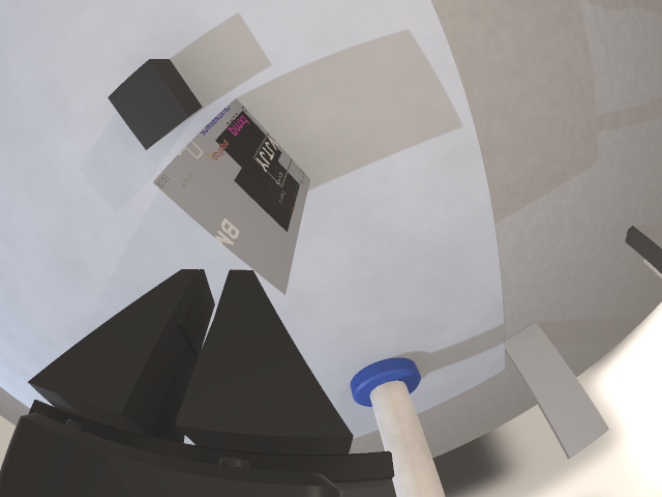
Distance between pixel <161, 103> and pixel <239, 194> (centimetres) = 6.9
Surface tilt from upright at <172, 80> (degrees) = 0
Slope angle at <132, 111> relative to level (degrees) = 0
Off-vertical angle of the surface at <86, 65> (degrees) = 90
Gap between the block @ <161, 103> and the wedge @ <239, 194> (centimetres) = 1.1
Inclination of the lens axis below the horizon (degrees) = 55
